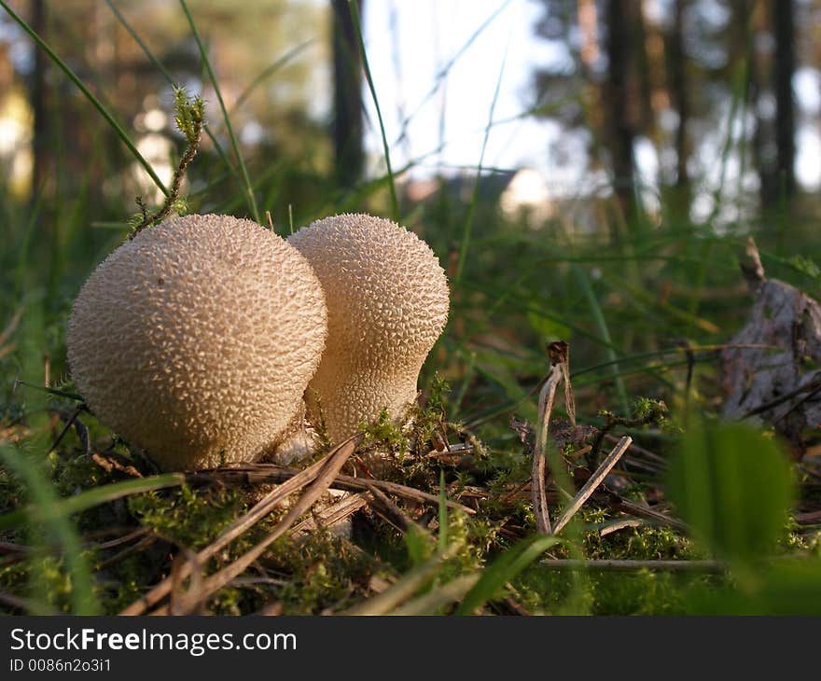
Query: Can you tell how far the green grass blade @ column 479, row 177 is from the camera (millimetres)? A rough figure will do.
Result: 222 mm
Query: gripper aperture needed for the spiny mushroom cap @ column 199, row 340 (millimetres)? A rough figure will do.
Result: 38 mm
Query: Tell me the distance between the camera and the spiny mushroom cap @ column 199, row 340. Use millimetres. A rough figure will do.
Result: 143 mm
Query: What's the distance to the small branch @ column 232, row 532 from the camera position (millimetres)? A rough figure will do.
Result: 143 mm
